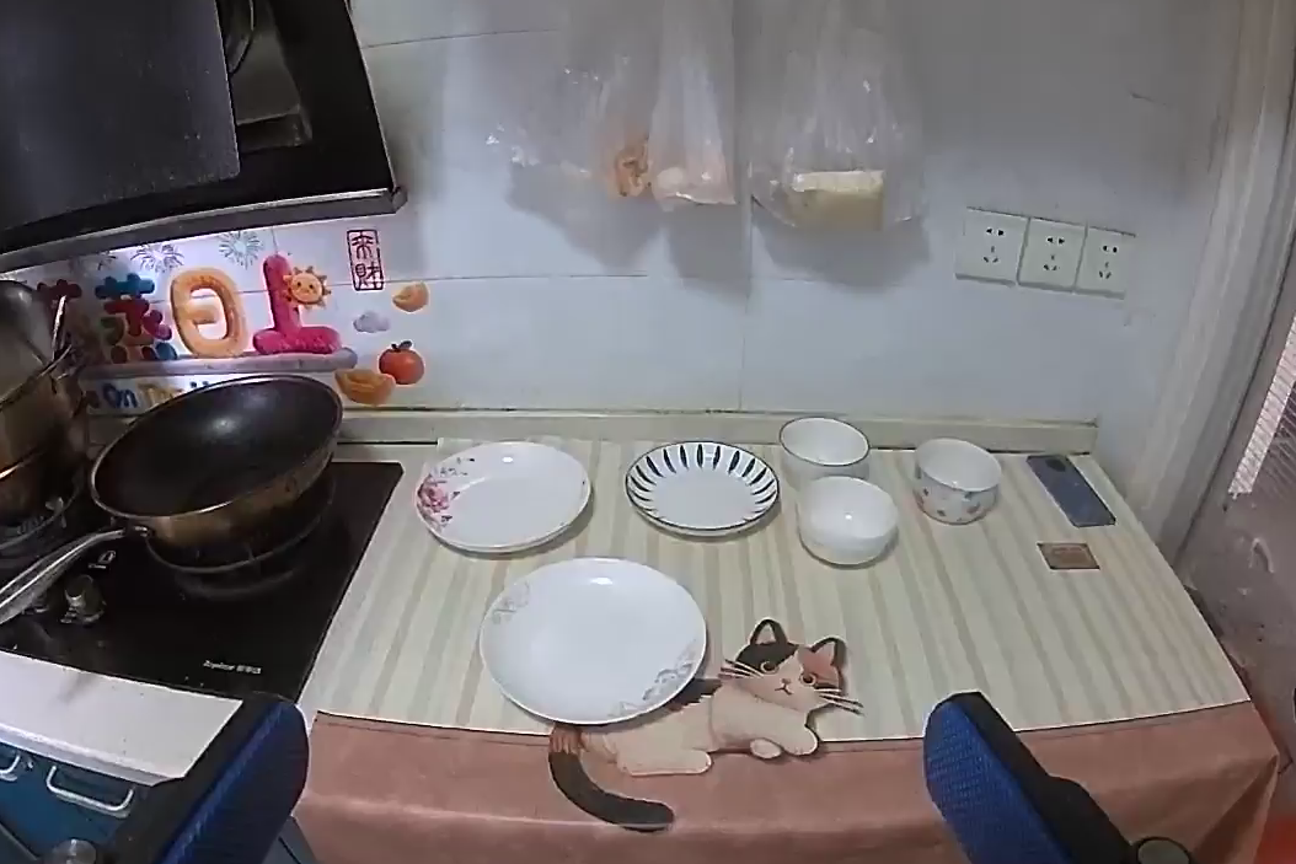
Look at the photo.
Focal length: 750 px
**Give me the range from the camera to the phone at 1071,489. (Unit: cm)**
88.0 centimeters

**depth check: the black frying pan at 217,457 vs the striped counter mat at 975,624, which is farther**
The black frying pan

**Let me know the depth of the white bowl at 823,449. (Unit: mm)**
902 millimeters

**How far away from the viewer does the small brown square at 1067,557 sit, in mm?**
775 millimeters

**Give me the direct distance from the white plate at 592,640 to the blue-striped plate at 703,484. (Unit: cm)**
28.7 centimeters

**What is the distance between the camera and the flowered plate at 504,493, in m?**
0.910 meters

